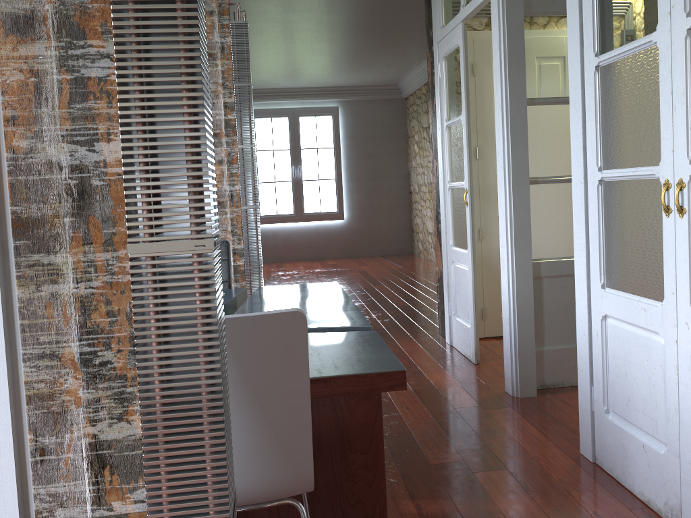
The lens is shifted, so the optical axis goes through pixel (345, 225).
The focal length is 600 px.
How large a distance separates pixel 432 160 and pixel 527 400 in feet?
6.84

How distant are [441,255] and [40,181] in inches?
154

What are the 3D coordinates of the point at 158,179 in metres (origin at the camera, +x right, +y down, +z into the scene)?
(-0.27, -0.07, 0.86)

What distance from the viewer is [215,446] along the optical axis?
2.72 feet

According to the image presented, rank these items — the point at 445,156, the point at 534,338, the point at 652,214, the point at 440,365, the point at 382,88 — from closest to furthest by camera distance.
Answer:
the point at 652,214, the point at 534,338, the point at 440,365, the point at 445,156, the point at 382,88

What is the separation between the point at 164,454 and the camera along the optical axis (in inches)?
32.1

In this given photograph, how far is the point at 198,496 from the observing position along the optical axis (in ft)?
2.71

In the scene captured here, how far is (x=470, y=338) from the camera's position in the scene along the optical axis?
392 centimetres

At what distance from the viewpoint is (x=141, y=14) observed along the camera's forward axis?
785 millimetres

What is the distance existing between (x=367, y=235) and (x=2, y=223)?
991 centimetres

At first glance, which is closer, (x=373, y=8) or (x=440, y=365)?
(x=440, y=365)

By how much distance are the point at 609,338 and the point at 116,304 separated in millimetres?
2009

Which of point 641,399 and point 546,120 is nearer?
point 641,399

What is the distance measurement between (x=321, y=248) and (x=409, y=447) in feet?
26.2

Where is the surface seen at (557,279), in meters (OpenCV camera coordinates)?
(1.18, 0.30, 3.34)

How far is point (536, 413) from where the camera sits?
2.99m

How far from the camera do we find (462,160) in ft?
12.9

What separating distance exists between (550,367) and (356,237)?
24.4ft

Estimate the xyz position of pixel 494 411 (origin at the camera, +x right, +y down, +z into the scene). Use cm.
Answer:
(76, 95, 304)

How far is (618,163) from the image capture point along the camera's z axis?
7.14ft

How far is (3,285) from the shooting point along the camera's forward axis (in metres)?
0.82

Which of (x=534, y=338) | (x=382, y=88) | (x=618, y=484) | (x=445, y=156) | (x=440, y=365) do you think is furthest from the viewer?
(x=382, y=88)

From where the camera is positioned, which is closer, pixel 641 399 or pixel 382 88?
pixel 641 399
